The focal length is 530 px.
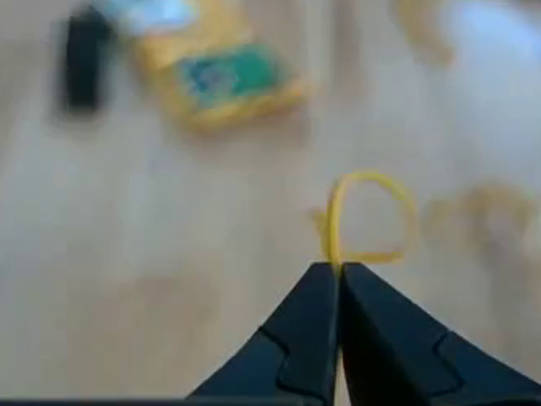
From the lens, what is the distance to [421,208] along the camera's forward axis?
0.278 metres

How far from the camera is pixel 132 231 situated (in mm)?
212

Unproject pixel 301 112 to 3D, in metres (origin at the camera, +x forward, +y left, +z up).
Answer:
(0.289, -0.017, 0.049)

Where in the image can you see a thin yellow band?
[364,218]

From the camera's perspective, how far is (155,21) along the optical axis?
0.274m

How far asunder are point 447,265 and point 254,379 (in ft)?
0.722

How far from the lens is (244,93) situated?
0.267m

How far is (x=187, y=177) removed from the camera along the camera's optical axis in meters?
0.236

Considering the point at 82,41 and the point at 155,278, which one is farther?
the point at 82,41

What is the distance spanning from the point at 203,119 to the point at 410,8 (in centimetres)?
23.9

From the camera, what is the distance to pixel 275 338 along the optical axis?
0.238 ft

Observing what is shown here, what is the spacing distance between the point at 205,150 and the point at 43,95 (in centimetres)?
7.4

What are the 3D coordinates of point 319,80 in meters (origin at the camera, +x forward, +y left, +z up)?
(0.313, -0.029, 0.073)

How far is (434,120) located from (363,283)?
0.262 metres

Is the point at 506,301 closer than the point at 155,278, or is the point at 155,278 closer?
the point at 155,278

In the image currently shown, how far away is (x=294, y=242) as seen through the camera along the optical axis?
0.776ft

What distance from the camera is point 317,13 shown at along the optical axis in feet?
1.174

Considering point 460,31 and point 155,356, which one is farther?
point 460,31
